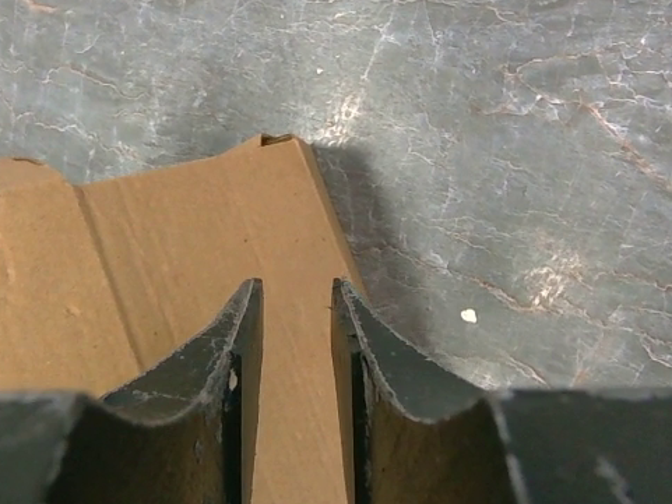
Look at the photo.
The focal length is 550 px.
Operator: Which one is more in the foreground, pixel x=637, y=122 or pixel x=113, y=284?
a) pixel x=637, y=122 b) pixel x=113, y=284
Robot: b) pixel x=113, y=284
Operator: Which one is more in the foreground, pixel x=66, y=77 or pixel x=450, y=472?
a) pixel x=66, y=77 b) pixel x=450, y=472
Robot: b) pixel x=450, y=472
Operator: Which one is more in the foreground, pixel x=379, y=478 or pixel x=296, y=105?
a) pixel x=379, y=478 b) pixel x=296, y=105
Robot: a) pixel x=379, y=478
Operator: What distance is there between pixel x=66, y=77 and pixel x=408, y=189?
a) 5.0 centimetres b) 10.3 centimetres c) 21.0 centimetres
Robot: c) 21.0 centimetres
